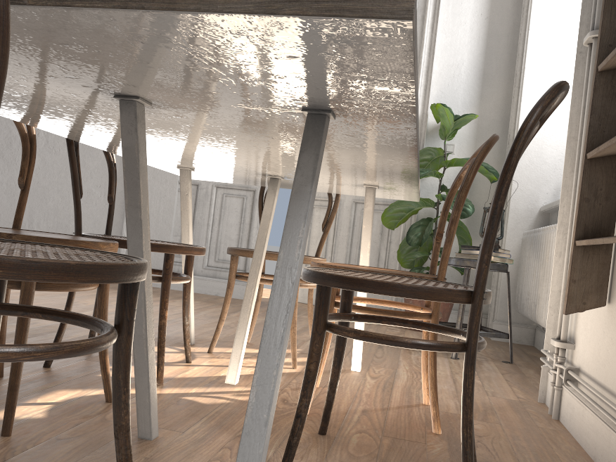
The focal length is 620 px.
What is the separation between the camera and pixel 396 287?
1256 mm

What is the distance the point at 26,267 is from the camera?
0.75m

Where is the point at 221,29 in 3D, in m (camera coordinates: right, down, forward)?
(-0.10, -0.24, 0.74)

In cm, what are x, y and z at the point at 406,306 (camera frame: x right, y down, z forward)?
(34, 26, 217)

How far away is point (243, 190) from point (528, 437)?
3511 millimetres

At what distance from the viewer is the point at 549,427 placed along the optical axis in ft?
6.79

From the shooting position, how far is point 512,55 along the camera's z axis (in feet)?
15.4

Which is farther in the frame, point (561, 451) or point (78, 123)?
point (561, 451)

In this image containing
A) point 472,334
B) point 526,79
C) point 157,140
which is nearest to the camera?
point 472,334

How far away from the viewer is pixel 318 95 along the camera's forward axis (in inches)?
40.1

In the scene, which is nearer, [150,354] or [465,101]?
[150,354]

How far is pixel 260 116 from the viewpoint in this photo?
4.10 ft

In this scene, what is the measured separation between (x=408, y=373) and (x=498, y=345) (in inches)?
60.3

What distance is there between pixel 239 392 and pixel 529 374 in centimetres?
168

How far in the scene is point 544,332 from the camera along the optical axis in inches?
156

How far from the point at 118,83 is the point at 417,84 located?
522mm

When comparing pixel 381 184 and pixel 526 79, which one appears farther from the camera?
pixel 526 79

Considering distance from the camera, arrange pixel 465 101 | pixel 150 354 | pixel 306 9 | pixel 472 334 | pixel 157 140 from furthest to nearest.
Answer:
pixel 465 101, pixel 157 140, pixel 150 354, pixel 472 334, pixel 306 9

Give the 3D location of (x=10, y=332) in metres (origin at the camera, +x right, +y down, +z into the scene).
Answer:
(-1.22, 0.42, 2.52)

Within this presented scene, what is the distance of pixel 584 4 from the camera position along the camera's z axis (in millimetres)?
2478

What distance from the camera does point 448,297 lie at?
1271 millimetres

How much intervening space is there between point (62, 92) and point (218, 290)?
386 cm

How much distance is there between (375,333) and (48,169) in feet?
15.7
